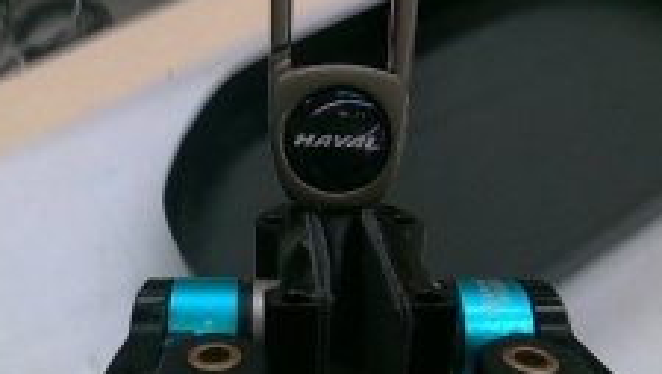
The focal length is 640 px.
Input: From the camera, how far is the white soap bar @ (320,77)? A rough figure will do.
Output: I don't see any white soap bar in this image.
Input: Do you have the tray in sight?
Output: yes
